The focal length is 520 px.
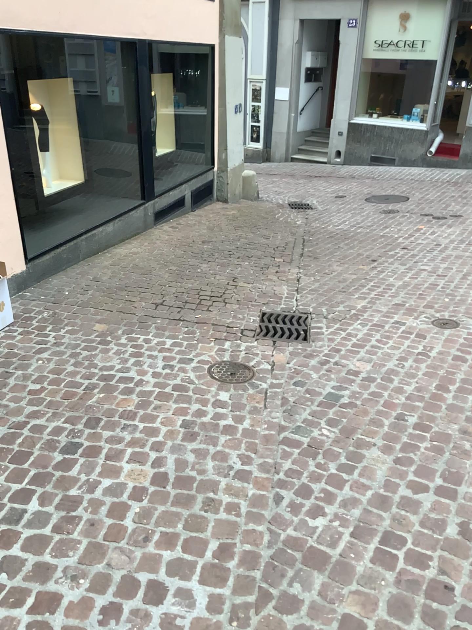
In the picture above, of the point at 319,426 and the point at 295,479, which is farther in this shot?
the point at 319,426

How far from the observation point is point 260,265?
490cm

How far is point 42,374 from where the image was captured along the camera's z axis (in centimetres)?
299

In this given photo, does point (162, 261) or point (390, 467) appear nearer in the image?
point (390, 467)

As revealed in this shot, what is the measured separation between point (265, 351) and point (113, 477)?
143 centimetres

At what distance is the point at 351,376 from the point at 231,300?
139cm

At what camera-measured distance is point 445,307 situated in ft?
13.1

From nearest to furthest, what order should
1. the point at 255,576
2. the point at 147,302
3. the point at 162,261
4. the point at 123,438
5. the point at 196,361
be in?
the point at 255,576, the point at 123,438, the point at 196,361, the point at 147,302, the point at 162,261

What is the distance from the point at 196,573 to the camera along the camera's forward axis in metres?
1.81

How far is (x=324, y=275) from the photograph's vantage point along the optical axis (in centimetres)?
475

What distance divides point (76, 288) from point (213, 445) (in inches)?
89.2

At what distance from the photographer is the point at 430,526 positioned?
1.99 m

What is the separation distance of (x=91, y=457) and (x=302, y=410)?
1090 millimetres

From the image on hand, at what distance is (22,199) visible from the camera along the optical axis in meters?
4.10

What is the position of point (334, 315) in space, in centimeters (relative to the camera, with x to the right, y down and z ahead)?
(75, 5, 395)

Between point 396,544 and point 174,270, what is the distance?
126 inches

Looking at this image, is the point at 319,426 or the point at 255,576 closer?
the point at 255,576

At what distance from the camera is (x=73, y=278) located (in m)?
4.41

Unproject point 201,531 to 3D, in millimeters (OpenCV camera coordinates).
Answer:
(-127, 850, 1984)

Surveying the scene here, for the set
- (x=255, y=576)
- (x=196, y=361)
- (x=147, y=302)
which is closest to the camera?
(x=255, y=576)

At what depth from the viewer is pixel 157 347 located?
11.1 feet

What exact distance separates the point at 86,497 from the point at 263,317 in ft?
6.77

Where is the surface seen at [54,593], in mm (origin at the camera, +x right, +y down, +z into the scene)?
(-599, 943, 1725)
